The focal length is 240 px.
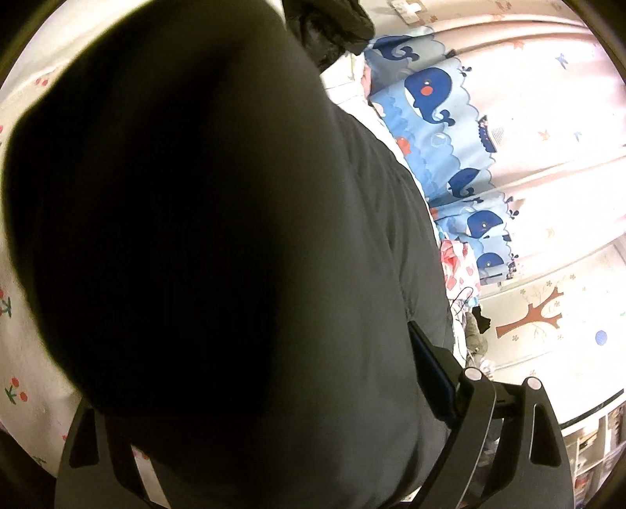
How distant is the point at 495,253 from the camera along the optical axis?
1213 millimetres

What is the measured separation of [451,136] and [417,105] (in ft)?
0.726

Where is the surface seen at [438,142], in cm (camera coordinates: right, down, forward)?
(57.1, -54.7, 89.4)

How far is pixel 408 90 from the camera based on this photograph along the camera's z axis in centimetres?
74.4

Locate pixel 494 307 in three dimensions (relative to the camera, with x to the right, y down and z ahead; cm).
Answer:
(145.6, 36.6, 150.9)

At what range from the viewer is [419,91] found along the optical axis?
2.431ft

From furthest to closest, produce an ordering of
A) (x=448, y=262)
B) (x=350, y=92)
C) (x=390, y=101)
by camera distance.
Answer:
(x=448, y=262)
(x=390, y=101)
(x=350, y=92)

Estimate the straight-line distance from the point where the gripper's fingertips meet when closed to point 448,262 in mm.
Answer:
998

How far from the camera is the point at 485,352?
0.942m

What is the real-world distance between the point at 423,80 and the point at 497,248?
42.81 inches

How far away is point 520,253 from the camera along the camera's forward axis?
1149mm

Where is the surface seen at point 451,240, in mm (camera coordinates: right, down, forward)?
(600, -92, 922)

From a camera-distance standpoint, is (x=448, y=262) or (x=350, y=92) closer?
(x=350, y=92)

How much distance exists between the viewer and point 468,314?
1080 millimetres

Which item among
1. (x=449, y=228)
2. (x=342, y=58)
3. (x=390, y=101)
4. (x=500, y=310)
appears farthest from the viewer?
(x=500, y=310)

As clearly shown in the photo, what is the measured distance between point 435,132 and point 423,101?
0.527ft

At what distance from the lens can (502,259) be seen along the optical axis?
48.42 inches

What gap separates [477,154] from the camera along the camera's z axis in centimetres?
87.4

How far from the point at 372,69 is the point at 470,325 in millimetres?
1325

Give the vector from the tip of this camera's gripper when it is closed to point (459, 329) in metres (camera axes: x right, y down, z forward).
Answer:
(0.693, 0.287, 0.827)

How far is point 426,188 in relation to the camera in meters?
1.086

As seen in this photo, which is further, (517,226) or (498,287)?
(498,287)

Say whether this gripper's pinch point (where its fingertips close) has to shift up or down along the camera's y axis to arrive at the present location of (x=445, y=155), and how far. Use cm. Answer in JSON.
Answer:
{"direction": "up", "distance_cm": 53.9}

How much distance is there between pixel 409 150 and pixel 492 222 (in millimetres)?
586

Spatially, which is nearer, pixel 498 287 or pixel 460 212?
pixel 460 212

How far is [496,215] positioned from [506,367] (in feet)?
3.585
